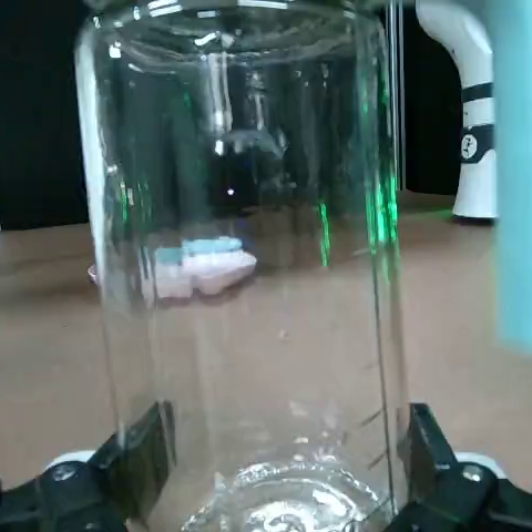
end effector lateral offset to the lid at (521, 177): Right: 2.9 in
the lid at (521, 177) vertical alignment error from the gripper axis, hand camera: Up: 3.2 in
